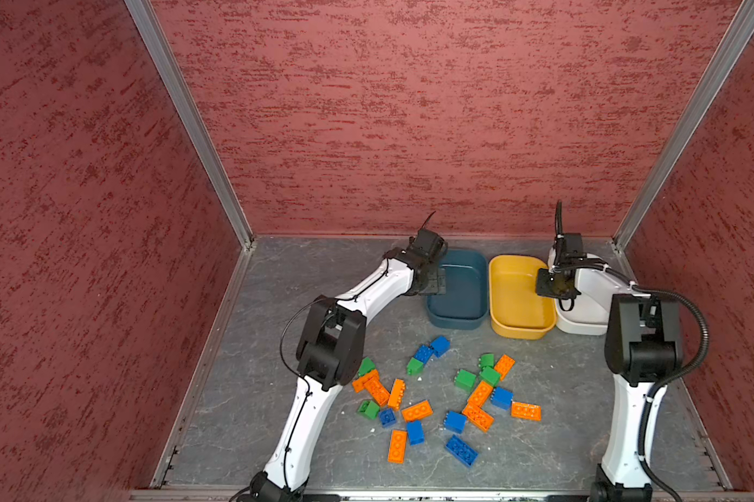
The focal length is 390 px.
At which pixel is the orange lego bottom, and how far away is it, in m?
(397, 442), 0.843 m
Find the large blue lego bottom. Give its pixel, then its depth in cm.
(456, 445), 84.6 cm
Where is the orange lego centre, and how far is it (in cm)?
(412, 414), 88.3 cm
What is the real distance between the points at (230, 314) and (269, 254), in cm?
22.1
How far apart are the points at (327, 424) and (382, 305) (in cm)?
35.3
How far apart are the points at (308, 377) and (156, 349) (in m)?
0.457
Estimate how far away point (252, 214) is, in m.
1.220
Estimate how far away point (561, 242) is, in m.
0.891
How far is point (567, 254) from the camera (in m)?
0.878
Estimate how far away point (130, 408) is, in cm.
78.0
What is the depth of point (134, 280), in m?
0.788
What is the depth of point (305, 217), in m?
1.220
